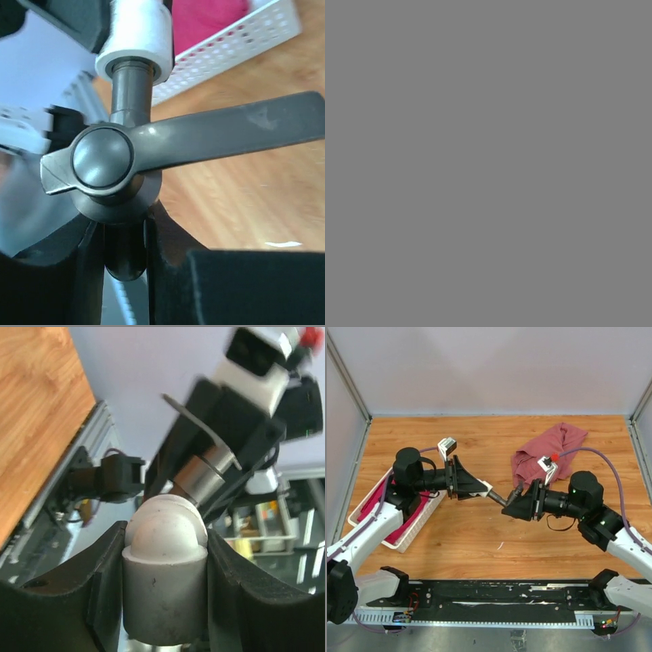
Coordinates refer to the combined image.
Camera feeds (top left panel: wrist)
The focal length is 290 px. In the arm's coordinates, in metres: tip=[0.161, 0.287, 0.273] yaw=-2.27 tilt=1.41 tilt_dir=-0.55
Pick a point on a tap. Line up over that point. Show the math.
Tap: pixel (194, 136)
Where the gripper would land: (288, 261)
Offset right in the image ≈ 0.061 m (as if seen from straight overhead; perspective puts the point's pixel left of the landing spot)
Offset up in the image ≈ -0.005 m (as if seen from straight overhead; perspective puts the point's pixel above the landing spot)
Image right, in the arm's axes = (cos(yaw), sin(yaw)) = (cos(-2.27), sin(-2.27)) = (-0.644, -0.765)
Image up, in the arm's axes = (-sin(yaw), cos(yaw)) = (0.765, -0.644)
Move = offset right × image right + offset up × image up = 0.061 × (-0.644, -0.765) + (-0.005) × (0.765, -0.644) = (-0.043, -0.043) m
Goal = tip + move = (0.161, 0.287) + (-0.043, -0.043) = (0.118, 0.244) m
Length of the move = √((-0.043)² + (-0.043)²) = 0.061 m
Already lined up (within 0.02 m)? 0.061 ≥ 0.02, so no
